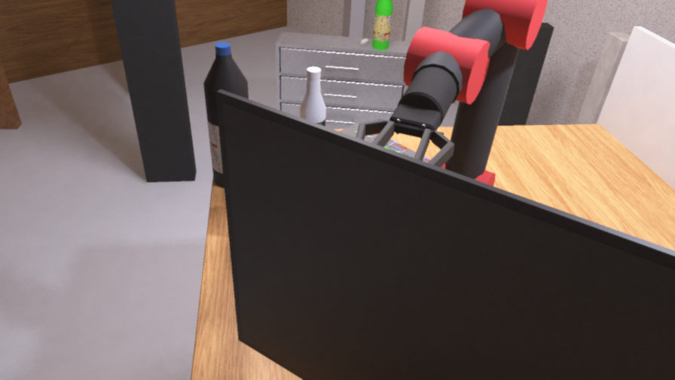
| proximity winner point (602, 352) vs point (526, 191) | Point (602, 352). |
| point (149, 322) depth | 1863 millimetres. |
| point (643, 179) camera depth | 1259 millimetres. |
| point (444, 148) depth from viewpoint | 622 millimetres. |
